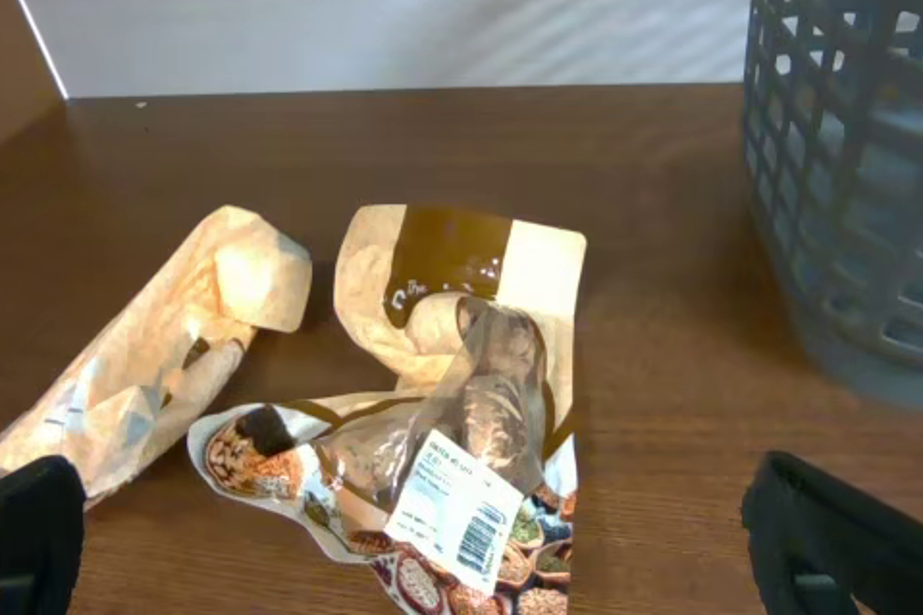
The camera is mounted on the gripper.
How far is the foil packet near (124,415) from the end of the gripper fingers?
19.2 centimetres
